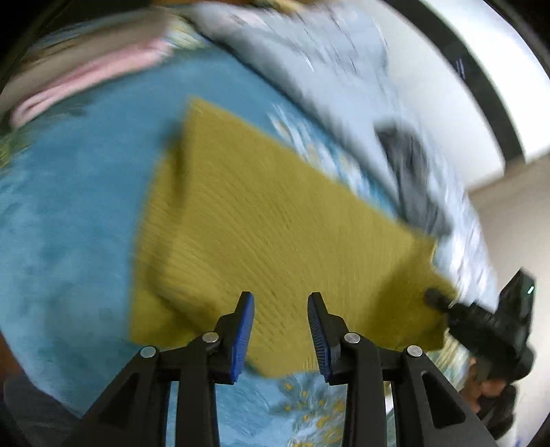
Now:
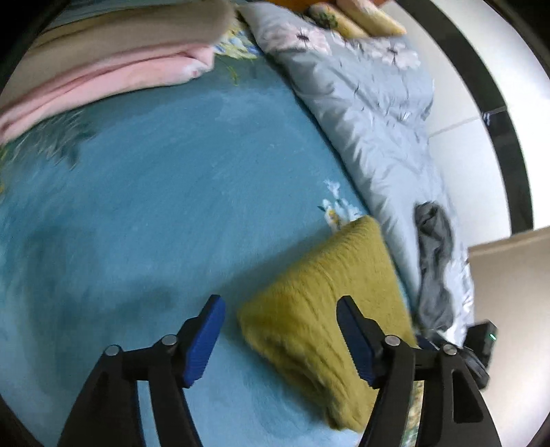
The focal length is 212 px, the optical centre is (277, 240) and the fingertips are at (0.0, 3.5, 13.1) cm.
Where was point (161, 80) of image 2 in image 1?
[135, 66]
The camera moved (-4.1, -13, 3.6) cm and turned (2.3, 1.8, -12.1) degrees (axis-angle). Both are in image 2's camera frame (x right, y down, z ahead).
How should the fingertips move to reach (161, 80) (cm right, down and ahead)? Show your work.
In image 1: (135, 66)
Lens distortion: too large to triangulate
Depth by eye ≈ 16.4 cm
Right of the camera ≈ -13.4 cm
Down from the camera ≈ -18.3 cm
From the fingertips = (right, down, depth) - fingertips = (-13.4, -18.3, 16.4) - (0.0, 3.5, 13.1) = (-13.4, -21.8, 3.3) cm
Would closing now pinch that exact spot? no
